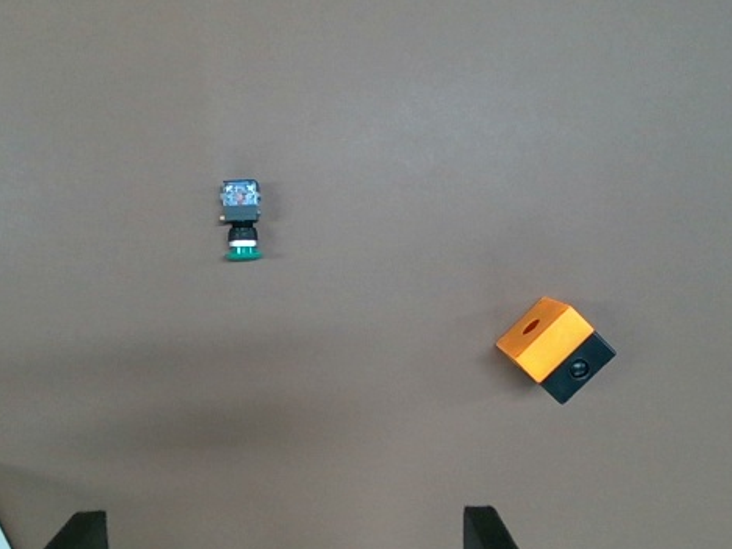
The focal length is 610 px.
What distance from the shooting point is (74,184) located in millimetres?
606

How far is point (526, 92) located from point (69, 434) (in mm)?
599

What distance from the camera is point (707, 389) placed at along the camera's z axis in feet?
2.161

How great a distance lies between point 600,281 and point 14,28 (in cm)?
64.8

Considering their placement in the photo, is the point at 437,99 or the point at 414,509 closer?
the point at 437,99

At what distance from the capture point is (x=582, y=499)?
66.6 cm

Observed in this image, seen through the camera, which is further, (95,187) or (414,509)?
(414,509)

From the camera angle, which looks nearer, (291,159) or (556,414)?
(291,159)

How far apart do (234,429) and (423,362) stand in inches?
8.48

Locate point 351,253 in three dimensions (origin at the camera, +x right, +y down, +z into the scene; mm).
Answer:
(-15, -21, 627)

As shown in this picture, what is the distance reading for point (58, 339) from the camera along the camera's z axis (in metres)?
0.619

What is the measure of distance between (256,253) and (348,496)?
0.285 m

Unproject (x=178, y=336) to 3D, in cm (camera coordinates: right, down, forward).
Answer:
(-19.8, 6.5, 62.6)

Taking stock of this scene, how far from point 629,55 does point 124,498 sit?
0.702 metres

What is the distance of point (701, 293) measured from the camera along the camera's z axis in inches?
25.50

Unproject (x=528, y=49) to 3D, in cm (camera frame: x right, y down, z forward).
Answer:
(15.9, -22.2, 61.5)

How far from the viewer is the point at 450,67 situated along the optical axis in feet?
2.011

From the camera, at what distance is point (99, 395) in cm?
62.7

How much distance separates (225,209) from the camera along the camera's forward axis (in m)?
0.591

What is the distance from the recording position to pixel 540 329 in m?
0.578

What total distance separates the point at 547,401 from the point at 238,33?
49.6 cm
